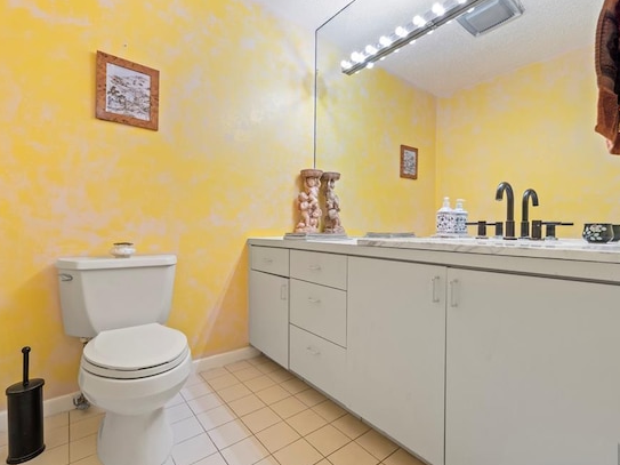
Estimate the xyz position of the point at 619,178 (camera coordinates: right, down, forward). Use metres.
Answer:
(1.24, -0.22, 1.16)

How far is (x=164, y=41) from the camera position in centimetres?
169

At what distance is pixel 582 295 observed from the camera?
647mm

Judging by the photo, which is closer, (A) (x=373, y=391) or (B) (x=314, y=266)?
(A) (x=373, y=391)

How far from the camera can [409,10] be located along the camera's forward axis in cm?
180

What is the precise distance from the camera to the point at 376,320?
1135 millimetres

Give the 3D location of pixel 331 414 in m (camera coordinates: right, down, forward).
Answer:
(0.10, 0.83, 1.41)

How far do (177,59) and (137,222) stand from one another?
3.00ft

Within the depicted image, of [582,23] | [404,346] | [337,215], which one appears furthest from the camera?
[337,215]

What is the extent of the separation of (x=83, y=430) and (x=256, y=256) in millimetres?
1080

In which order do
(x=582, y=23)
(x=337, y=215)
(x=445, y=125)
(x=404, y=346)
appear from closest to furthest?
(x=404, y=346), (x=582, y=23), (x=445, y=125), (x=337, y=215)

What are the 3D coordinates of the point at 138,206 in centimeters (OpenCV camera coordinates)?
(-87, -13, 161)

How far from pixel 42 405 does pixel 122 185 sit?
0.97m

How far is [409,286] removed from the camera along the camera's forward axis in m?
1.01

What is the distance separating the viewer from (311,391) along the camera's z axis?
5.27ft

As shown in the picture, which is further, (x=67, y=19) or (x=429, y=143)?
(x=429, y=143)

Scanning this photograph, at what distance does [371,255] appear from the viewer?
3.79 feet

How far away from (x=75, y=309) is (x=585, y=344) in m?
1.71

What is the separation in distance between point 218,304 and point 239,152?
0.94 meters

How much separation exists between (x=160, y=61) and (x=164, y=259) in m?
1.06

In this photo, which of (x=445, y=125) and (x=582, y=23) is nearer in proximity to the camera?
(x=582, y=23)

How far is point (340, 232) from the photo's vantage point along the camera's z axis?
2.17 m

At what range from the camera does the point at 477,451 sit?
2.73 ft
